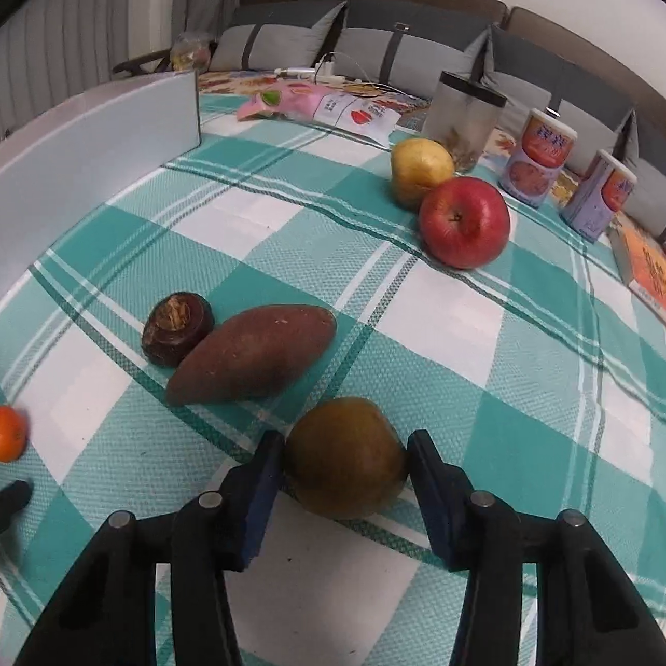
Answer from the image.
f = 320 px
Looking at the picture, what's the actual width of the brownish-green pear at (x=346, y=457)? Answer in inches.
1.7 in
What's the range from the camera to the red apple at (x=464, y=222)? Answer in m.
0.188 m
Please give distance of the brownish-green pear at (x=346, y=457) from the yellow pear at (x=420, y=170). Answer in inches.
8.4 in
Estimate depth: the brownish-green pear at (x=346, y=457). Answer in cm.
10.1 cm
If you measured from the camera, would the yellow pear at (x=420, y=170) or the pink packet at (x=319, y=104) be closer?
The yellow pear
